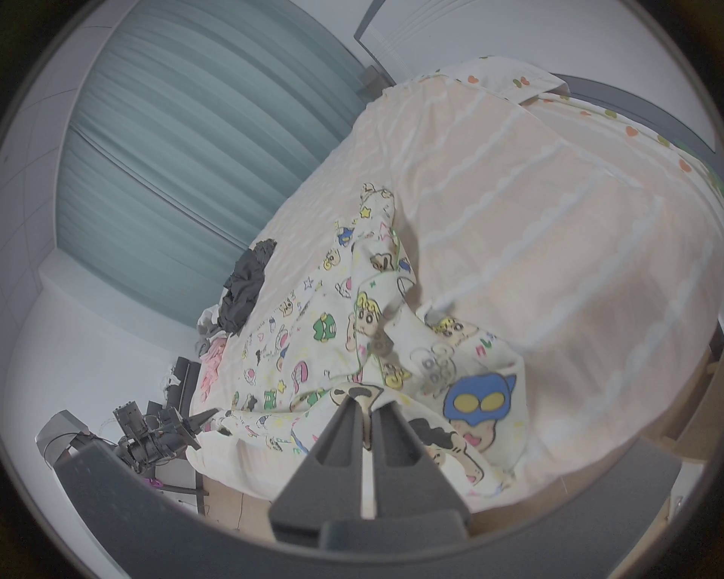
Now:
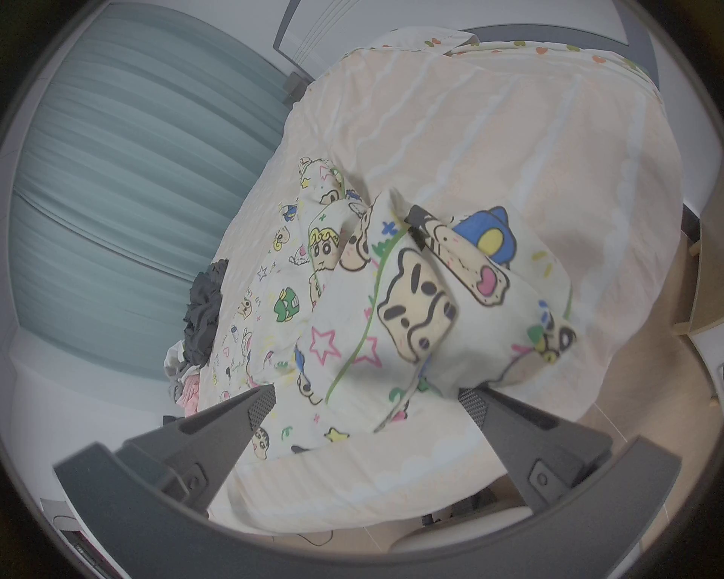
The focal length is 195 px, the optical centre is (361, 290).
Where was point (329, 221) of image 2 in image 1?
[377, 293]
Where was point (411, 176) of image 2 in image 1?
[461, 258]
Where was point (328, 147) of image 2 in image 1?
[393, 178]
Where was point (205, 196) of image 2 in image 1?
[265, 170]
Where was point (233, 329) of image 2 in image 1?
[271, 320]
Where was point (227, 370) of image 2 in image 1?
[258, 352]
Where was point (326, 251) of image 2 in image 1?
[368, 321]
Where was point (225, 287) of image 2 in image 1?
[269, 269]
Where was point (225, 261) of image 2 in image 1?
[273, 243]
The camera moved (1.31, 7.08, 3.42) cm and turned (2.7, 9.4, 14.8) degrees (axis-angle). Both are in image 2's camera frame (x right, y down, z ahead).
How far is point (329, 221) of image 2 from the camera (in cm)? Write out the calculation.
Same point in image 1: (377, 293)
Lens distortion: small
Without the rotation = (377, 293) rotated by (-2.7, -9.4, -14.8) degrees = (347, 302)
Parallax in y = 302 − 221 = 81 px
Pixels from centre = 302 − 290 = 12 px
Depth = (focal length × move down − pixels from centre × move ahead) / parallax = (195 × 7.08 − 12 × 3.42) / 81 = (1380.6 − 41.04) / 81 = 1339.56 / 81 = 16.5 cm
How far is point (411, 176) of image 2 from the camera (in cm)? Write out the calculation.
Same point in image 1: (461, 258)
Lens distortion: too large to triangulate
Estimated depth ≈ 18.3 cm
